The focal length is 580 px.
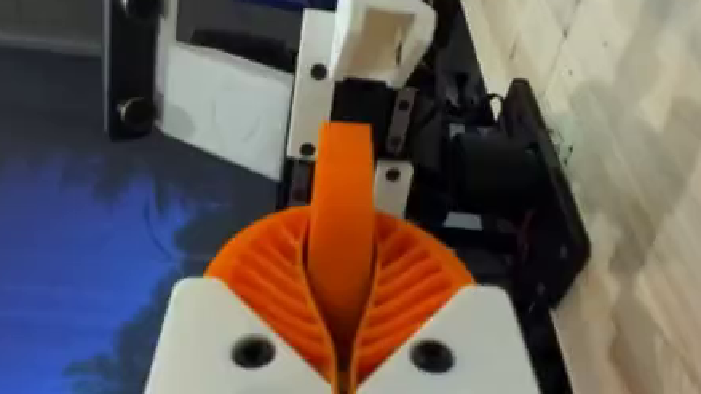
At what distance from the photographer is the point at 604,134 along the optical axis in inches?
14.64

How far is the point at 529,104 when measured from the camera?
476 mm

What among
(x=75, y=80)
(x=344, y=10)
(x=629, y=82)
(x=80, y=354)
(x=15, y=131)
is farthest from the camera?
(x=75, y=80)

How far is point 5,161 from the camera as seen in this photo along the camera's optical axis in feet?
8.966

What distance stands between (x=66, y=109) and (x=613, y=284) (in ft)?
10.405

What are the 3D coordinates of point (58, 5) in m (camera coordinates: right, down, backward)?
(-1.554, -1.020, -3.026)

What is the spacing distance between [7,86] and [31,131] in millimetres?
368

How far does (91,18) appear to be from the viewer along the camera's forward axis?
306.8cm

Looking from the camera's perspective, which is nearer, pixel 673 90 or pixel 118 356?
pixel 673 90

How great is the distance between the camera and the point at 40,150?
2.811 metres

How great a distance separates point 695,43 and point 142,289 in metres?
2.456

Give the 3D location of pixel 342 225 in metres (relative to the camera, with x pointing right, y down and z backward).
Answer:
(-0.002, 0.008, -0.157)

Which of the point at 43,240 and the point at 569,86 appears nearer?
the point at 569,86

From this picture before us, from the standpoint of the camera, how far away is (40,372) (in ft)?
7.049

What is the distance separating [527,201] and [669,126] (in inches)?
5.35

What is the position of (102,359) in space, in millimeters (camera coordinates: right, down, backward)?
(-961, 633, -2231)

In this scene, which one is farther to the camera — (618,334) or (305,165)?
(618,334)

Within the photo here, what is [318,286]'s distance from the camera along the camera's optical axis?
0.507 ft

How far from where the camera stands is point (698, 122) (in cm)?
28.8

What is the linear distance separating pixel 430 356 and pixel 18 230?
9.230 ft

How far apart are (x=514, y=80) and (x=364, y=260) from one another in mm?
397

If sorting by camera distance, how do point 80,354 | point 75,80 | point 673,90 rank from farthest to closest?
point 75,80, point 80,354, point 673,90

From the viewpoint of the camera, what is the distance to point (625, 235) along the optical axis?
1.114 ft
